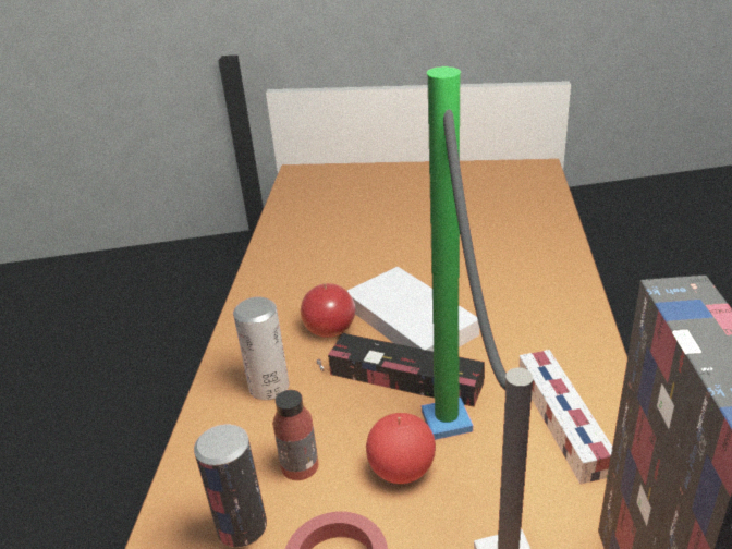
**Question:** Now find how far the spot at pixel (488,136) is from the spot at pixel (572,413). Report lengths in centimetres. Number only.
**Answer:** 79.0

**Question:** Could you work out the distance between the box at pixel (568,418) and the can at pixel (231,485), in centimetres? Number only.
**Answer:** 38.9

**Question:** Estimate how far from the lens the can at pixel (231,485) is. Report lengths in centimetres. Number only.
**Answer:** 71.3

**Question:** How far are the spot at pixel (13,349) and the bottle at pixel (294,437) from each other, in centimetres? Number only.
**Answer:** 217.3

